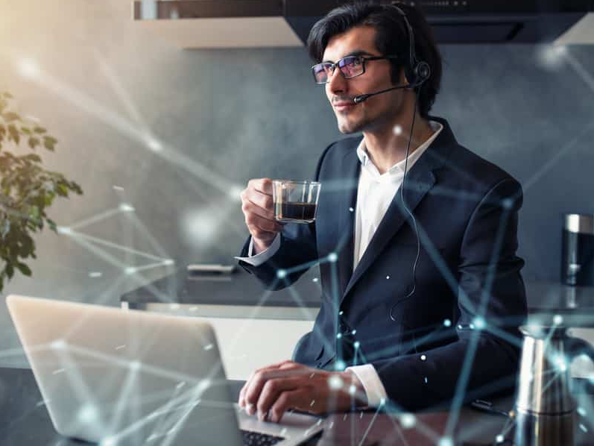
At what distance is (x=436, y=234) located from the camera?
1.61 meters

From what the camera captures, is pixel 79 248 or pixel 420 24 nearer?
pixel 420 24

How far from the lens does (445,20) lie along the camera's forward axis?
2.34 meters

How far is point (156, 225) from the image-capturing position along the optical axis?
308cm

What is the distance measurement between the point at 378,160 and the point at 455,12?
71 centimetres

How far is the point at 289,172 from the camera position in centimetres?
300

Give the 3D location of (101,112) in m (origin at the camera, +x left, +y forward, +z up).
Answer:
(0.84, 3.09, 0.48)

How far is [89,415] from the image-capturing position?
105cm

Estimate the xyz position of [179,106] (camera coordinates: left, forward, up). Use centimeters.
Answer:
(50, 303, 50)

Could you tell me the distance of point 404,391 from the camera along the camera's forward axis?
124cm

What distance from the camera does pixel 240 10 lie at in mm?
2355

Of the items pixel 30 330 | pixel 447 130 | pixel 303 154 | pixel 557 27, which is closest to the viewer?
pixel 30 330

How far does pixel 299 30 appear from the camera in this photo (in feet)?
8.30

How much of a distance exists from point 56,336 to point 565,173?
2.34 meters

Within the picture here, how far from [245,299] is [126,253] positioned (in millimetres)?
909

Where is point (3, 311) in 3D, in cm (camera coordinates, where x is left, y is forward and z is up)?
(132, 324, -40)

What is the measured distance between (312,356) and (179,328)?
0.91 m

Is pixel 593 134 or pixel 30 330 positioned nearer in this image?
pixel 30 330

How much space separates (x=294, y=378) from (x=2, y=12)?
264 cm

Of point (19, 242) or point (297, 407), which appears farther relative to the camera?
point (19, 242)

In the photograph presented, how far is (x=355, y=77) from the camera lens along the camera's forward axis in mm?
1700

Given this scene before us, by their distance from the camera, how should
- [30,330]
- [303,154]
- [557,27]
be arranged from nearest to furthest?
[30,330], [557,27], [303,154]

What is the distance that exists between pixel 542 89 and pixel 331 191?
4.51 ft
